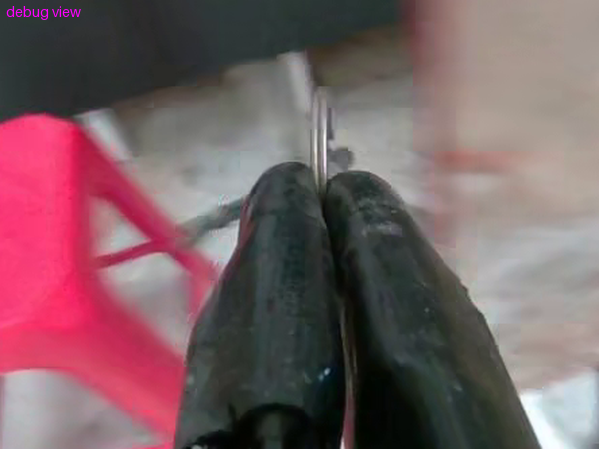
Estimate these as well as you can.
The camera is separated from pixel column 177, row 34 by 87 centimetres.
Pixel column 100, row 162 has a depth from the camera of 63 centimetres.
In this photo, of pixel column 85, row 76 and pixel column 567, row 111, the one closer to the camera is pixel column 567, row 111.
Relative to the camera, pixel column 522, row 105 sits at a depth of 22 centimetres.
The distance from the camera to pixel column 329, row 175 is 10 centimetres.
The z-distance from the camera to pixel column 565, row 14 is 19 centimetres.
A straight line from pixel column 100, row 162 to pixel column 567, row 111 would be 53 centimetres long.
